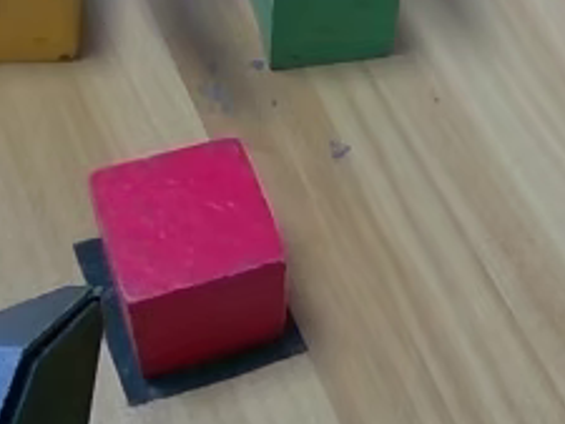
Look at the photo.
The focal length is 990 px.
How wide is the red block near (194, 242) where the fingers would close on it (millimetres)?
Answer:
about 40mm
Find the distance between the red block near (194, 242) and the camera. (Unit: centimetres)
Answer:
about 23.8cm
